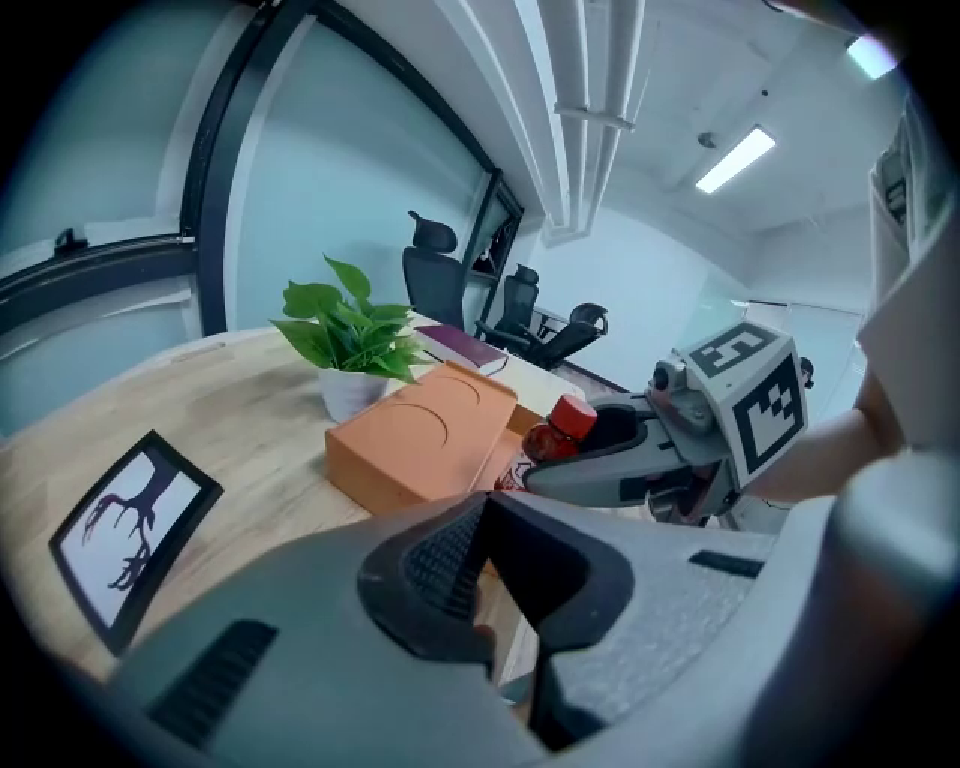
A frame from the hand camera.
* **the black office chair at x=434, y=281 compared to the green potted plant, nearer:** the green potted plant
